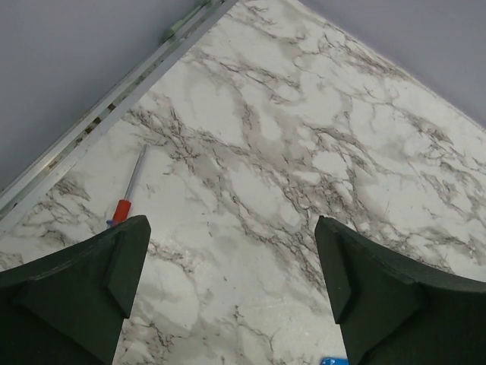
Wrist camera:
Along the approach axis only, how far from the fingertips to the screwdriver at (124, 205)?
Counting only the direction the gripper points, the screwdriver at (124, 205) is ahead of the jaw tips by 11.0 centimetres.
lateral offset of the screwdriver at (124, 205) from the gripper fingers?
To be in line with the screwdriver at (124, 205), the fingertips should slide 12.5 centimetres left.
